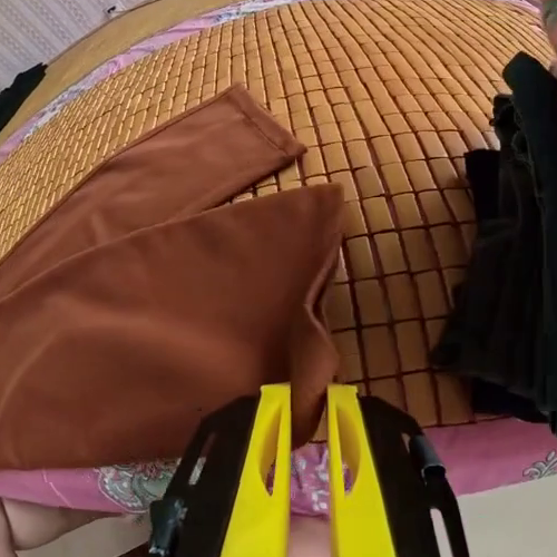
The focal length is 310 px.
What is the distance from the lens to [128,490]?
0.26 m

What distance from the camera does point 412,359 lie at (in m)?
0.23

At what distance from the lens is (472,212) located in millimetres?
275

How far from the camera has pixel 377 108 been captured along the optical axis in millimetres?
378

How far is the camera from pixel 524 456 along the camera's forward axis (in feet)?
0.60

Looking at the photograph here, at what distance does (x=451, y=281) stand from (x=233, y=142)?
30.6 cm

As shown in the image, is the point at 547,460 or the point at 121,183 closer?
the point at 547,460

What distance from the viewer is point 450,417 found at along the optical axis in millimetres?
203

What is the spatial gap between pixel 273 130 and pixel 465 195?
235mm

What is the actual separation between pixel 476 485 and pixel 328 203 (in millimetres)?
286

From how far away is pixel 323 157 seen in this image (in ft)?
1.16

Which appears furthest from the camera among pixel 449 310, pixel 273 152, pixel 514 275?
pixel 273 152

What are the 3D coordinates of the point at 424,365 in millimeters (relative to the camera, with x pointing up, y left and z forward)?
(-65, -118, 226)

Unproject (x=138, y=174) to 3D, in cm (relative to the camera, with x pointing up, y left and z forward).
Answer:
(15.2, 18.8, 41.3)

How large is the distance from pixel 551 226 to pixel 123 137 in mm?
618

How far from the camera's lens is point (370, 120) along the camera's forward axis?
36.5 cm

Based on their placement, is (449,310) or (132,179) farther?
(132,179)

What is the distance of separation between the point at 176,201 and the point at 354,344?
10.44 inches

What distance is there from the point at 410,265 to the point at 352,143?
16.9 cm

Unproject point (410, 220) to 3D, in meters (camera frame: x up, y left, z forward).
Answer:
(0.061, -0.122, 0.288)

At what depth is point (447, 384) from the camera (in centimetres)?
21.5

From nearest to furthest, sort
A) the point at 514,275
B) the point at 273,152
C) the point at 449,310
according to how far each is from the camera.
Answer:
the point at 514,275 → the point at 449,310 → the point at 273,152
